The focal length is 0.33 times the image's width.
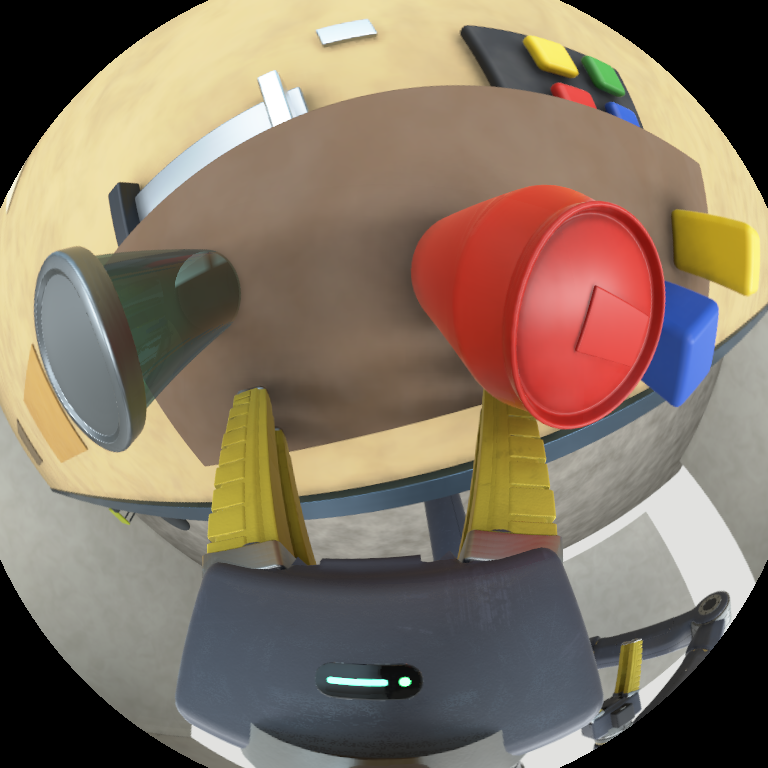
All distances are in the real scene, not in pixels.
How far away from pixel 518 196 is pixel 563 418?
0.049 meters

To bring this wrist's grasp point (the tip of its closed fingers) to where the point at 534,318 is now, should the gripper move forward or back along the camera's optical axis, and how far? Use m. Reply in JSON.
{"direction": "back", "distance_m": 0.108}

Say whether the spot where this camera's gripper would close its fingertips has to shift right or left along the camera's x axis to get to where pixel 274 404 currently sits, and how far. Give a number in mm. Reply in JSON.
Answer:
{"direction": "left", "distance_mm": 68}

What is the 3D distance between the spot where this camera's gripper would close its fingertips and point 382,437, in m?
0.159

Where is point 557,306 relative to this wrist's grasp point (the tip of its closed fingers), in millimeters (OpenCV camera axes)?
(35, -26, -110)

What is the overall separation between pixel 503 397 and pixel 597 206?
46 millimetres

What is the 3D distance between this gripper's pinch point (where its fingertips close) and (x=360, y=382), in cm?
1.7

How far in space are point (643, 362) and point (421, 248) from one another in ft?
0.278

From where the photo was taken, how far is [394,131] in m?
0.081

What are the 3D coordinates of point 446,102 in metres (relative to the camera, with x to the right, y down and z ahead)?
(0.032, -0.145, 0.069)

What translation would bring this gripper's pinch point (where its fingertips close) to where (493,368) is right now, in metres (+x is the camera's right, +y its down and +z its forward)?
(0.026, -0.015, -0.099)

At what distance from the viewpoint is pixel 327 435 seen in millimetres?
169

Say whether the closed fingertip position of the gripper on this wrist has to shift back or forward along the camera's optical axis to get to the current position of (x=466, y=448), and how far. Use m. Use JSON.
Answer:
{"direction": "forward", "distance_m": 0.166}

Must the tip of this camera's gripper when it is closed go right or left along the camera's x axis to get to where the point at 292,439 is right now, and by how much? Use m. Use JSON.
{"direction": "left", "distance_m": 0.061}

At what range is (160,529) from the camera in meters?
2.469

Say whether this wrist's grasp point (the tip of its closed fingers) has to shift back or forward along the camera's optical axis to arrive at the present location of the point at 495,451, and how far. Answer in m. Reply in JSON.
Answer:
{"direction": "back", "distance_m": 0.070}

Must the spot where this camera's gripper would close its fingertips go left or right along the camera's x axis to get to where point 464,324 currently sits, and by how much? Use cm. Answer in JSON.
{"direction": "right", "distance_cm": 2.0}

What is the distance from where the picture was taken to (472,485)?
0.100m

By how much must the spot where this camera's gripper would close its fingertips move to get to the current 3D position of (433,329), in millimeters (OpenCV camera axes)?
(31, -42, -12)

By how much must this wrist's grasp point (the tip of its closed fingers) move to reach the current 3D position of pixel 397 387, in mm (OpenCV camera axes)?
(12, -10, 6)
